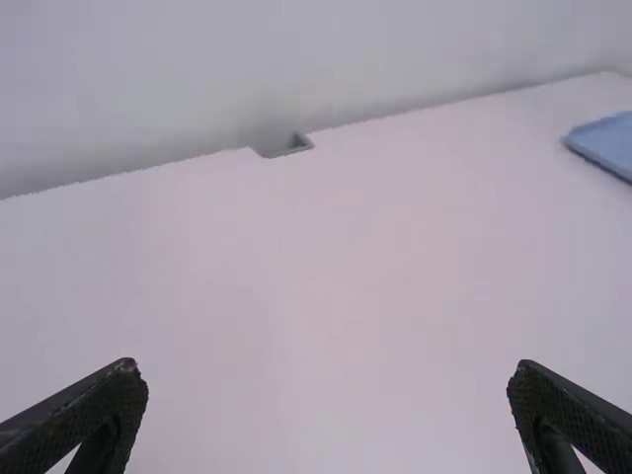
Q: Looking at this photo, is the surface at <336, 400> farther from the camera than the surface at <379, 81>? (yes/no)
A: No.
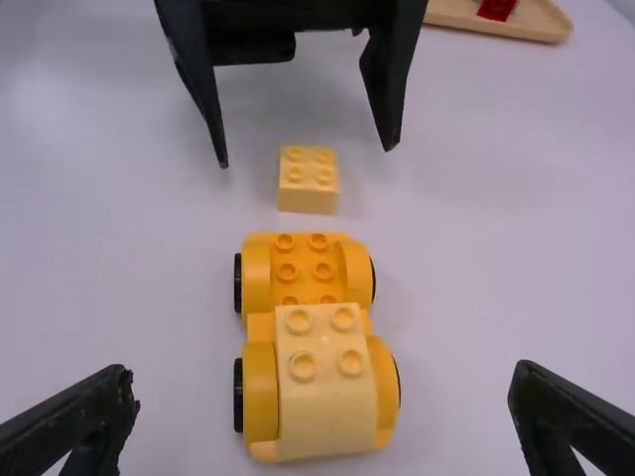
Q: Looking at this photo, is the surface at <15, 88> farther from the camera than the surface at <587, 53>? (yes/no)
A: No.
